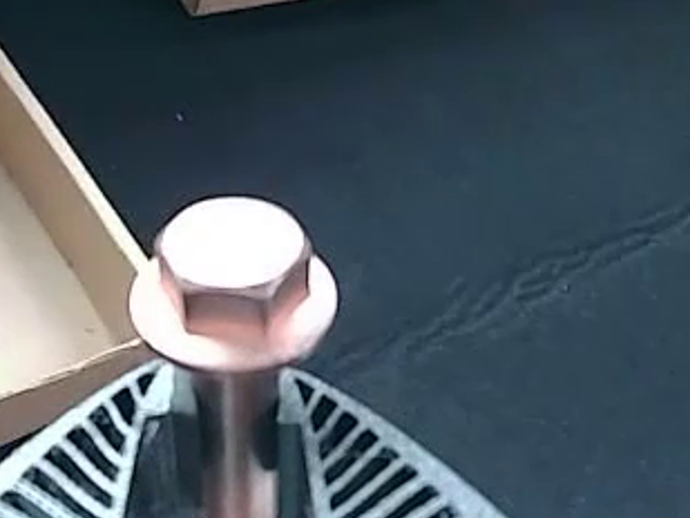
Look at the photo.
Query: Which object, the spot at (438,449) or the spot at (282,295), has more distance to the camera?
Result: The spot at (438,449).
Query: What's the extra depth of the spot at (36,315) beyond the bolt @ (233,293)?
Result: 244 mm.
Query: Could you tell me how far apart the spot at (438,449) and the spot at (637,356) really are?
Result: 124 mm.
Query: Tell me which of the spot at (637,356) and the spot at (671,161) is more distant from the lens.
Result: The spot at (671,161).
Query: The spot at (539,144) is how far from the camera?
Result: 533 mm.
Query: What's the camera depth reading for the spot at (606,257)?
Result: 496 mm.
